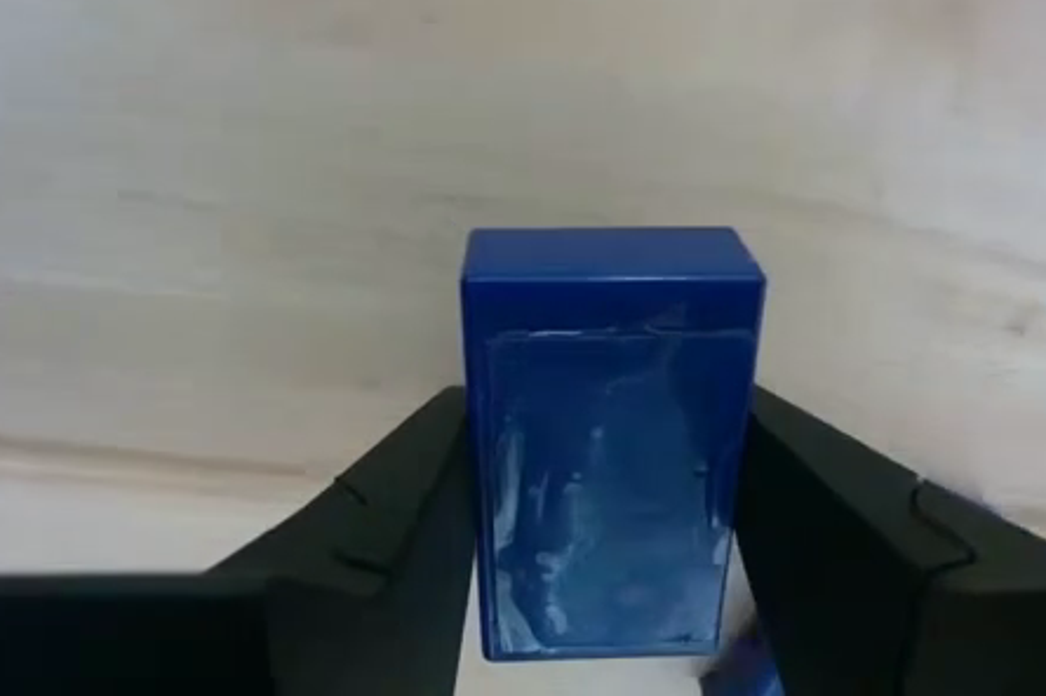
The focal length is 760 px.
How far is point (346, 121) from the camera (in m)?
0.116
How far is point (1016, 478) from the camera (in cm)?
14.3
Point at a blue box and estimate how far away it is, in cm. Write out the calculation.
Location: (607, 436)
Endpoints: (473, 444), (743, 444)
Size in pixels = 743 − 473 = 270 px
True size ≈ 3.0 cm
Distance from the camera = focal length × true size ÷ size in pixels = 760 × 3.0 ÷ 270 = 8.4 cm
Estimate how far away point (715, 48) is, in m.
0.114
